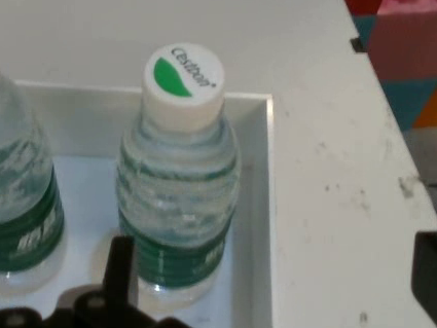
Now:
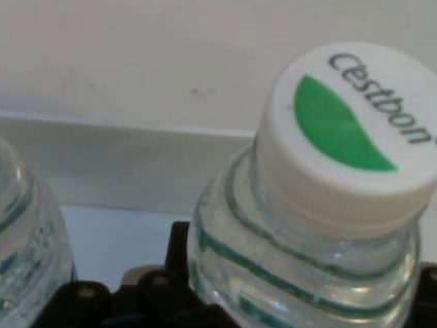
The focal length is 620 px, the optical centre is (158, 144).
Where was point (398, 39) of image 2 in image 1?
[299, 36]
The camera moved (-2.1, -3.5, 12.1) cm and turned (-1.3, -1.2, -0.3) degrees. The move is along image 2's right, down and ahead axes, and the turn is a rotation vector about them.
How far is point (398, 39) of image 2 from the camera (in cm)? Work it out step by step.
Same point in image 1: (299, 36)
Lens distortion: small
With the camera's turn undone = (299, 36) rotated by (1.3, 1.2, 0.3) degrees = (314, 22)
Disparity in x = 314 - 398 = -84 px
Pixels from centre = 314 - 158 = 156 px
Depth = (focal length · move right - pixels from centre · move ahead) / disparity = (620 · (-2.1) - 156 · 12.1) / (-84) = (-1302 - 1887.6) / (-84) = -3189.6 / (-84) = 38.0 cm
